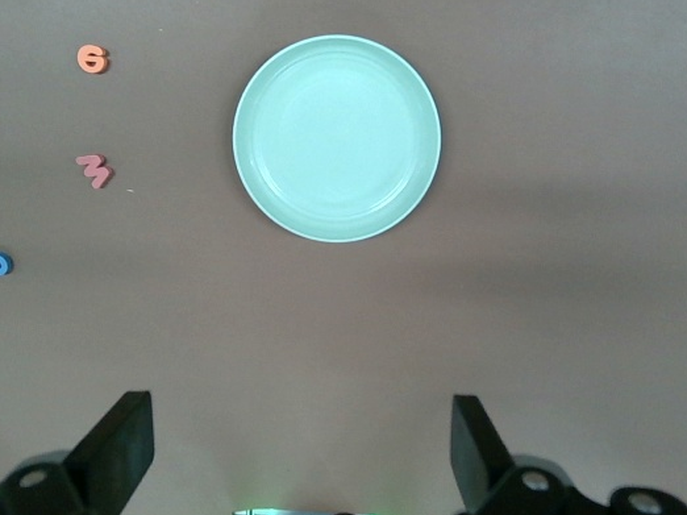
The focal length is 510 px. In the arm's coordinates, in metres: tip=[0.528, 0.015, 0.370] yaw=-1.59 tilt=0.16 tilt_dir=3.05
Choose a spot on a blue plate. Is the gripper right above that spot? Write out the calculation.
Blue plate: pixel (334, 138)
Spot straight below the gripper: (330, 181)
Gap right in the picture ≈ 0.006 m
Gap up in the picture ≈ 0.043 m
Picture right, in the arm's axes = (cos(yaw), sin(yaw)) = (cos(-1.59), sin(-1.59)) = (-0.019, -1.000)
Picture up, in the arm's axes = (-sin(yaw), cos(yaw)) = (1.000, -0.019)
Move = gap right · picture right + gap up · picture up = 0.006 · (-0.019, -1.000) + 0.043 · (1.000, -0.019) = (0.043, -0.007) m
Goal = tip + move = (0.528, 0.015) + (0.043, -0.007) = (0.571, 0.008) m
Length of the move = √(0.043² + (-0.007)²) = 0.044 m
Lined up (within 0.02 m)? 0.044 ≥ 0.02, so no
